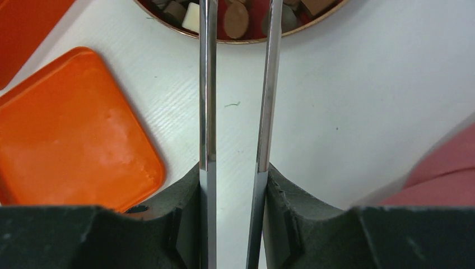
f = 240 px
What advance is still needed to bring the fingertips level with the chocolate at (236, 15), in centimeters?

16.2 cm

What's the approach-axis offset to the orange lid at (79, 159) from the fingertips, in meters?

0.071 m

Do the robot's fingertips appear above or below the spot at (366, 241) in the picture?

above

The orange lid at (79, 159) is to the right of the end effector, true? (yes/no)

no

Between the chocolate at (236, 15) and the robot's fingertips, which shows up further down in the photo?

the robot's fingertips

